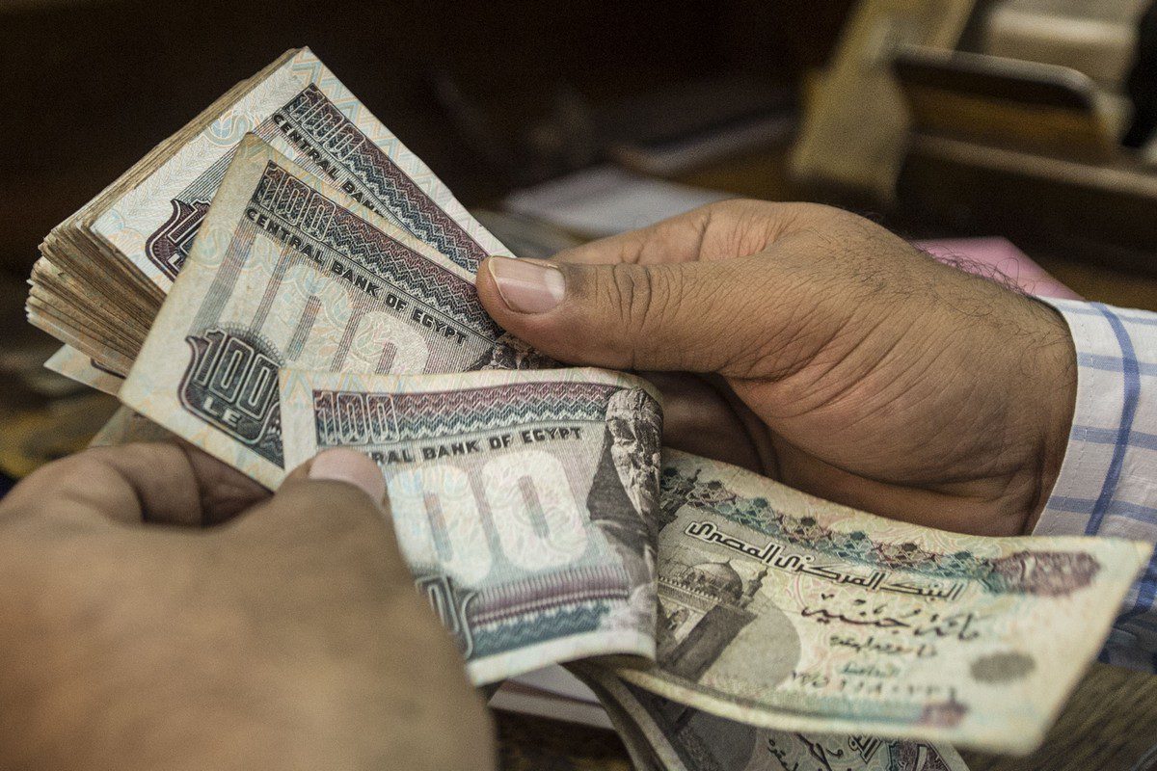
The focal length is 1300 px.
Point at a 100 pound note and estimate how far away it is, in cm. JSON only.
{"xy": [296, 310], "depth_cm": 32.8}
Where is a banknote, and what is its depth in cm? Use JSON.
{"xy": [868, 613], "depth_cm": 30.9}
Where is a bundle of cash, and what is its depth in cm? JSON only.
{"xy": [180, 187], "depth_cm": 32.6}
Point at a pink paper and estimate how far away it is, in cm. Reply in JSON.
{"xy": [997, 264], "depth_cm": 52.5}
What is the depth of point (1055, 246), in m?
0.63
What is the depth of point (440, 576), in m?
0.29
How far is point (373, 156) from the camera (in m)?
0.36
